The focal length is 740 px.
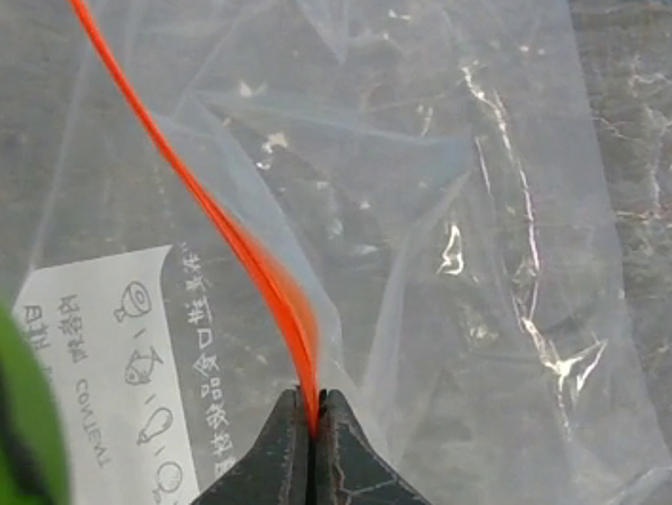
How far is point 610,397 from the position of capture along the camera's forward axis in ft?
1.06

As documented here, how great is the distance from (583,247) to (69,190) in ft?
0.72

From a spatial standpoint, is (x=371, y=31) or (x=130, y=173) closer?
(x=130, y=173)

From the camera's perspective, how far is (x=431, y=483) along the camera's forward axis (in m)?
0.31

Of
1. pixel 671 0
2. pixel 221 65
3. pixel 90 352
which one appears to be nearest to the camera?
pixel 90 352

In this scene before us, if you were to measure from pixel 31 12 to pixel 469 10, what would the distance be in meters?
0.18

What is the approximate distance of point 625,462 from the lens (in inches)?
12.59

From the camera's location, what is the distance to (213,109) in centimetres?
31.4

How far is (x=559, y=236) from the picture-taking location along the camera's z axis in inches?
12.88

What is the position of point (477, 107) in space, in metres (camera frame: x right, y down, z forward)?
(0.061, -0.062, 0.329)

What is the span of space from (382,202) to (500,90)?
7.3cm

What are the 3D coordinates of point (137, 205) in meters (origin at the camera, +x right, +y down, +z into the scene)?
(-0.081, -0.019, 0.305)

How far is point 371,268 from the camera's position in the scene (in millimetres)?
315

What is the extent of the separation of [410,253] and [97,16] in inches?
6.41

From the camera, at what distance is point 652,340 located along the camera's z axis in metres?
0.33

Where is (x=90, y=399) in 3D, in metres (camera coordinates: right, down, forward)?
(-0.098, 0.059, 0.290)

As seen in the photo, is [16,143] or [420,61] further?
[420,61]

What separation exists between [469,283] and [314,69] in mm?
113

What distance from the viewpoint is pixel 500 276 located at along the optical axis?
32.2 centimetres

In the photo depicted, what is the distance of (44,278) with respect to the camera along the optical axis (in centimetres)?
29.7

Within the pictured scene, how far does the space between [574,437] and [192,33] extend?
0.24 m

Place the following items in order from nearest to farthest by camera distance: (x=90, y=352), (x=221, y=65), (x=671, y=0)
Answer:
(x=90, y=352), (x=221, y=65), (x=671, y=0)

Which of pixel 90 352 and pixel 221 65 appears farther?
pixel 221 65
